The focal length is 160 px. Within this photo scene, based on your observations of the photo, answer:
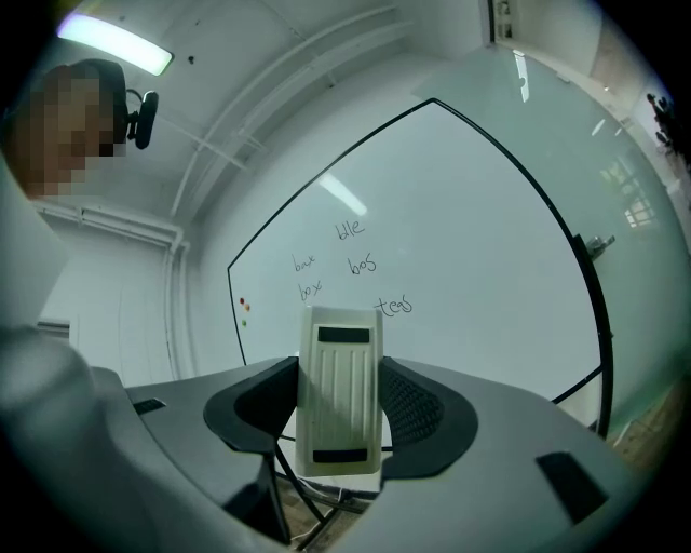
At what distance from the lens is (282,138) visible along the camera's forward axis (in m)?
1.341

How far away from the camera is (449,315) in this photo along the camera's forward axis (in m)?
0.306

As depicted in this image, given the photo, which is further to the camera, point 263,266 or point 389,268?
point 263,266

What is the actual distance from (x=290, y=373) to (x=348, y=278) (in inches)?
13.86

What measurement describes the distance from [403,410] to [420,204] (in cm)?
40.8

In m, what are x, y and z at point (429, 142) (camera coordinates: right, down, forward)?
(0.237, -0.377, 0.353)

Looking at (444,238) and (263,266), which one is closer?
(444,238)

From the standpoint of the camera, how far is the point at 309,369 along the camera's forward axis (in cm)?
9.4

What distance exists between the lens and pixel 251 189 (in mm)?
1416

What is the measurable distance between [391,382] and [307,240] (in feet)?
1.626

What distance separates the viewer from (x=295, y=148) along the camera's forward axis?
1211 millimetres

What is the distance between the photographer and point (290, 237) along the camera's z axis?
56.2 centimetres

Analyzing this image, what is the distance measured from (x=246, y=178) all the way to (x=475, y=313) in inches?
85.98

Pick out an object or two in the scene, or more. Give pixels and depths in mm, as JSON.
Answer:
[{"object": "pale ribbed eraser", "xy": [339, 395], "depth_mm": 90}]

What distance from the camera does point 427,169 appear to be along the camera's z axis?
1.162 ft

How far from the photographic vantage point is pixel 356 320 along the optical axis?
0.346 feet

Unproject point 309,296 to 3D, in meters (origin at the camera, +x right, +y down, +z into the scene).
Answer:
(-0.110, 0.064, 0.496)

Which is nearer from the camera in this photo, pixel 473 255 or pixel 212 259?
pixel 473 255
